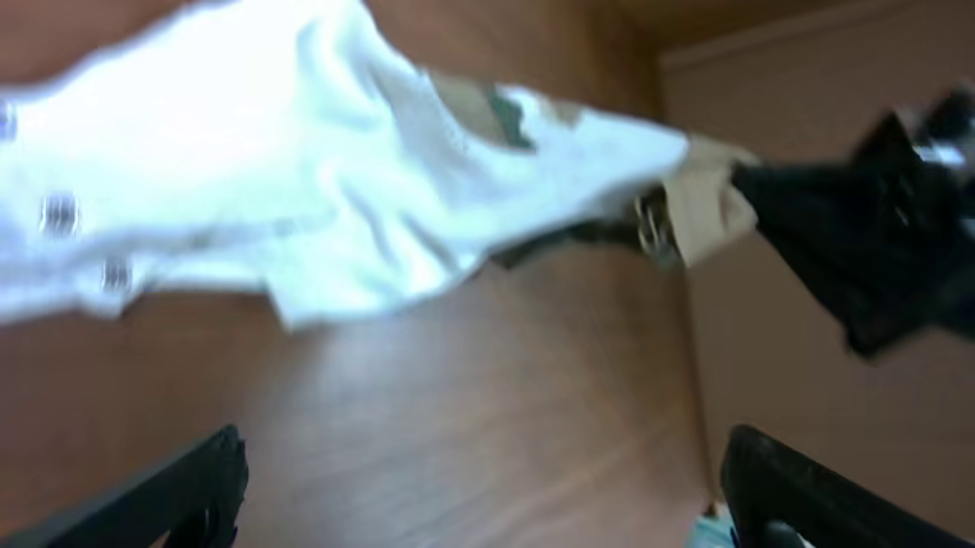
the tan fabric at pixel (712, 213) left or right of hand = Right
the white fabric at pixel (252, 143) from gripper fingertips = 173 mm
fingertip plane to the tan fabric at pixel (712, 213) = 154 mm
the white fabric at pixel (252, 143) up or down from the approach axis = Up
